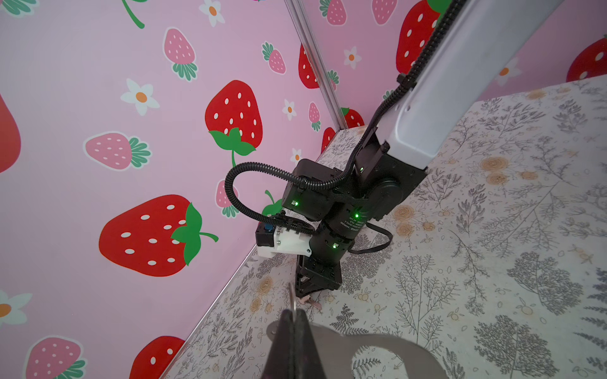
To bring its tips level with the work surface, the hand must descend 26.1 cm.
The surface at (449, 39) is 27.9 cm above the work surface.
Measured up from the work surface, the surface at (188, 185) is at 22.4 cm.
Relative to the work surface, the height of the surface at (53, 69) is 49.5 cm.
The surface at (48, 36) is 53.2 cm above the work surface.
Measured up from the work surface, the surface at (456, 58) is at 26.7 cm.
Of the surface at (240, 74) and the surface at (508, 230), the surface at (508, 230) is lower.
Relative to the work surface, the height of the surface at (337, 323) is 0.0 cm.
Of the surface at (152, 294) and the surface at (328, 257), the surface at (328, 257) is lower.
